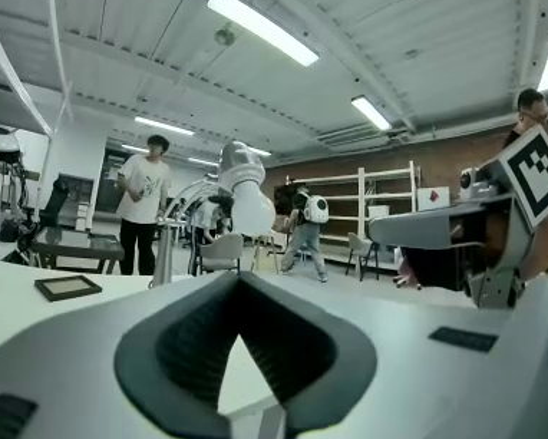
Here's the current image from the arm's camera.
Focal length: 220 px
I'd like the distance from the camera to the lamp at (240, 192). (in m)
Roughly 0.248 m from the viewpoint.
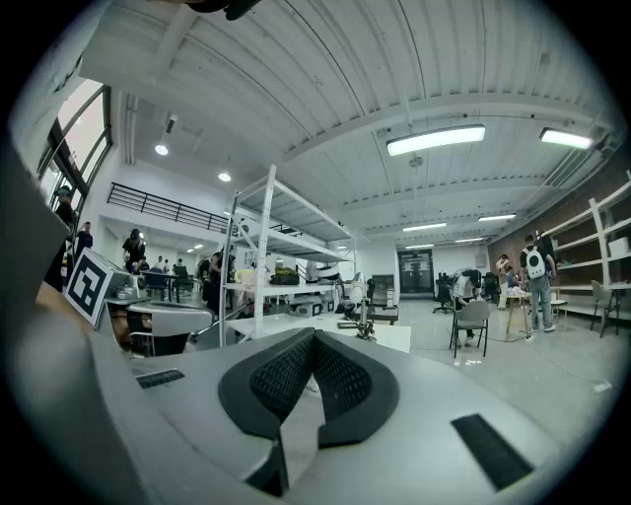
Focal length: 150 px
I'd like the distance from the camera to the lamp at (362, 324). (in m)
Roughly 0.677 m from the viewpoint.
